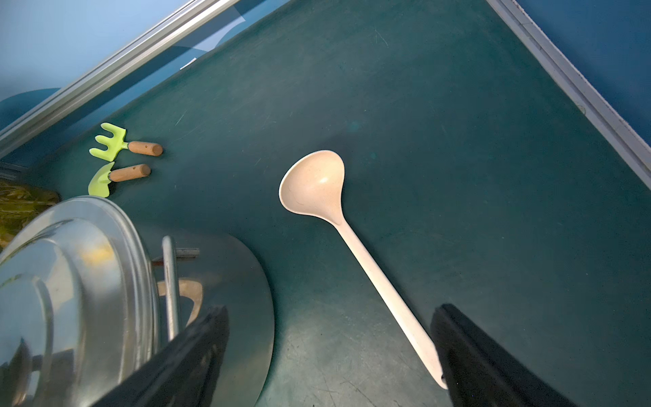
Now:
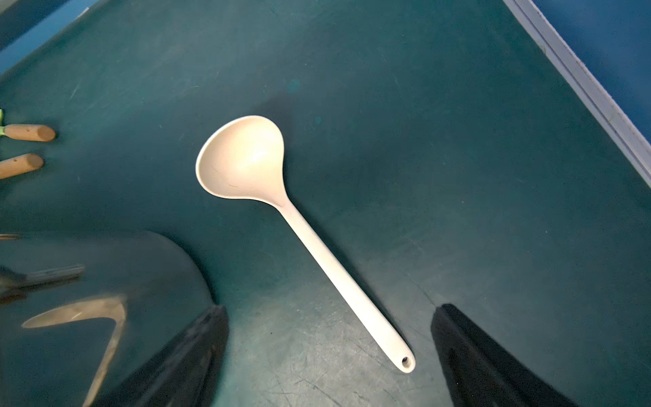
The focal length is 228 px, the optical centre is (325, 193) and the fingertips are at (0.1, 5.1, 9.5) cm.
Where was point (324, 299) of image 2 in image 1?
[370, 310]
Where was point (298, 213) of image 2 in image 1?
[352, 231]
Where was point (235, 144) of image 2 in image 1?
[307, 172]
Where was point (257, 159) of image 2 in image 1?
[321, 184]
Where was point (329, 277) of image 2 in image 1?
[378, 291]
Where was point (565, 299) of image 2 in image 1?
[606, 343]
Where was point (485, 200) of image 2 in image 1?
[523, 238]
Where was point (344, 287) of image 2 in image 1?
[391, 301]
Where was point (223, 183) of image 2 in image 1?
[293, 201]
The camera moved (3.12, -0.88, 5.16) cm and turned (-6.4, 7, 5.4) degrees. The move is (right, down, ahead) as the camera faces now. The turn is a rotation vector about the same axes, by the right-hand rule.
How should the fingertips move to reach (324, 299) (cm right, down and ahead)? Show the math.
Match in image 1: (370, 310)
Lens distortion: small
Corrected for the turn = (370, 310) rotated by (6.4, -7, -5.4) degrees = (349, 275)
Shift in x = 349 - 324 = 25 px
Pixels from centre = 349 - 325 = 24 px
Depth = (focal length * move right - pixels from centre * move ahead) / shift = (228 * 3.12 - 24 * 5.16) / 25 = (711.36 - 123.84) / 25 = 587.52 / 25 = 23.5 cm
Right of the camera ≈ -0.1 cm
Down from the camera ≈ 10.2 cm
From the fingertips = (right, down, depth) - fingertips = (-0.1, 10.2, 23.5) - (0.1, 5.1, 9.5) = (-0.2, 5.1, 14.0) cm
Would the fingertips close on that exact spot? no
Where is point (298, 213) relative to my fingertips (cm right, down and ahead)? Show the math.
Match in image 1: (352, 231)
Lens distortion: small
Corrected for the turn = (352, 231) rotated by (6.4, -7, -5.4) degrees = (326, 204)
Shift in x = 326 - 298 = 28 px
Pixels from centre = 326 - 325 = 1 px
Depth = (focal length * move right - pixels from centre * move ahead) / shift = (228 * 3.12 - 1 * 5.16) / 28 = (711.36 - 5.16) / 28 = 706.2 / 28 = 25.2 cm
Right of the camera ≈ -3.0 cm
Down from the camera ≈ 2.0 cm
From the fingertips = (right, down, depth) - fingertips = (-3.0, 2.0, 25.2) - (0.1, 5.1, 9.5) = (-3.1, -3.1, 15.7) cm
Would the fingertips close on that exact spot? no
